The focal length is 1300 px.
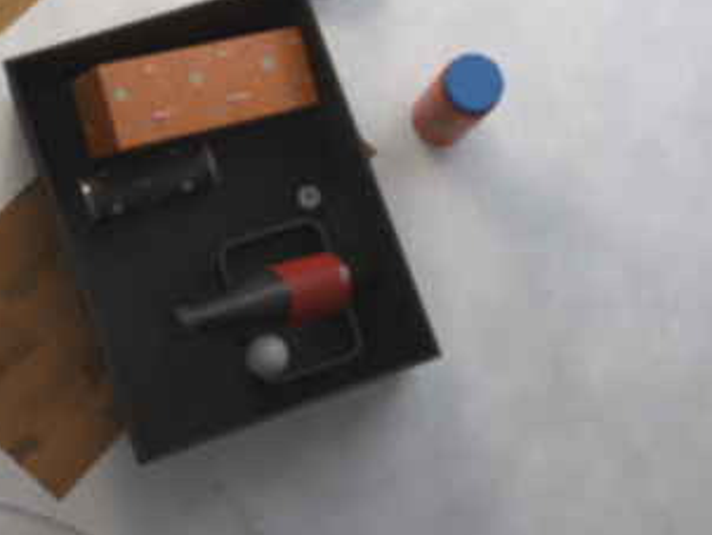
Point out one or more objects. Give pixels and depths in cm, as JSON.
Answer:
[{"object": "box", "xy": [192, 90], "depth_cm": 123.1}]

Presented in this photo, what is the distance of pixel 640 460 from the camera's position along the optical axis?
1385 millimetres

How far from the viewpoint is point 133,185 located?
4.173 feet

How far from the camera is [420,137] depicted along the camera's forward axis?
138.6cm

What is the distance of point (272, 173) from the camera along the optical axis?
135.5 centimetres

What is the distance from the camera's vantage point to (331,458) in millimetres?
1324

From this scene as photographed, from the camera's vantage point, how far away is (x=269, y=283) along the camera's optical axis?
121.5 centimetres

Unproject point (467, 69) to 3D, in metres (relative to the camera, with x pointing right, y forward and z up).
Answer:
(0.108, 1.266, 0.192)

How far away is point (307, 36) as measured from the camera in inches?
51.18

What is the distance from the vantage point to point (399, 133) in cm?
139.1

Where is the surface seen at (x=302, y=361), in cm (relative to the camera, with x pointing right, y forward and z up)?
(-5.4, 132.7, -9.6)

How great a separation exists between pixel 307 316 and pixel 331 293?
0.033 metres

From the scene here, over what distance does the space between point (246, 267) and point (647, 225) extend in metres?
0.441
